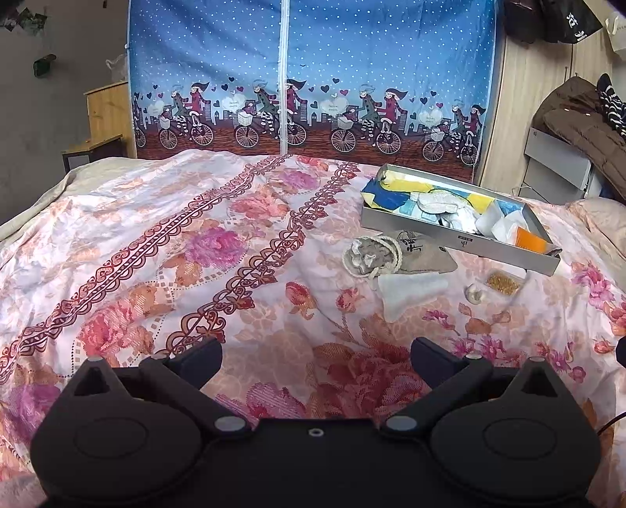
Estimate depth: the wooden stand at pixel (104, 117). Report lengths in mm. ~1259 millimeters
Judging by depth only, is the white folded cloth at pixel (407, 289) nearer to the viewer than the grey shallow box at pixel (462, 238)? Yes
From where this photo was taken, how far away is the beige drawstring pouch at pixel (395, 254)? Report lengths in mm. ~355 millimeters
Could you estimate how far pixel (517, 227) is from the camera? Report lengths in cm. ~40.6 centimeters
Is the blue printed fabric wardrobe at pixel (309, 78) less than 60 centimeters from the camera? No
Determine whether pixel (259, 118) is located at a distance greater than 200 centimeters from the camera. No
